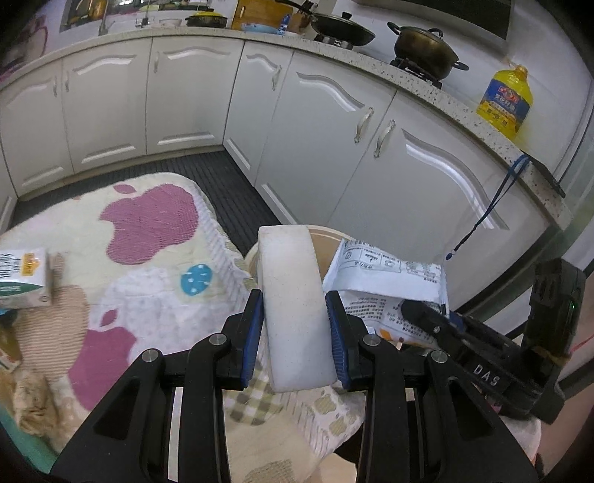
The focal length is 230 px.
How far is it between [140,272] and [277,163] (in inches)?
30.40

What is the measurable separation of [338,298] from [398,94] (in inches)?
20.64

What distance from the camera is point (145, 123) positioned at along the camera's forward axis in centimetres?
86.4

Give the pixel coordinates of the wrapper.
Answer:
[386, 275]

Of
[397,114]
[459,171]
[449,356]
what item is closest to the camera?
[449,356]

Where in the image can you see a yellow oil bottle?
[505,100]

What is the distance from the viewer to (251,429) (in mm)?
130

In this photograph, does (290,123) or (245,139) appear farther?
(245,139)

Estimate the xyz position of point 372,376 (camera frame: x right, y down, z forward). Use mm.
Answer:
(25, 43, 62)

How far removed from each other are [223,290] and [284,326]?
0.12 meters

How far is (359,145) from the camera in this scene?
0.55 metres

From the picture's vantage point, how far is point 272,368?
0.09 meters

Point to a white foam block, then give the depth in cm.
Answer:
(293, 308), 10.6 cm

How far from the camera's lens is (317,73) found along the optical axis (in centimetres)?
56.6

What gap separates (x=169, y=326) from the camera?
0.16 meters

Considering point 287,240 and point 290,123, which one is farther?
point 290,123

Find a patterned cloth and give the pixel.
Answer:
(149,223)

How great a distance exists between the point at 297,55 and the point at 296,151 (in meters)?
0.37

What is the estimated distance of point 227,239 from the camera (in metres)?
0.25

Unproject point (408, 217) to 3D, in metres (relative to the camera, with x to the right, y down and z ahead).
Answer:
(0.271, -0.061, 0.494)

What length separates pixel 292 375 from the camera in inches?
3.65
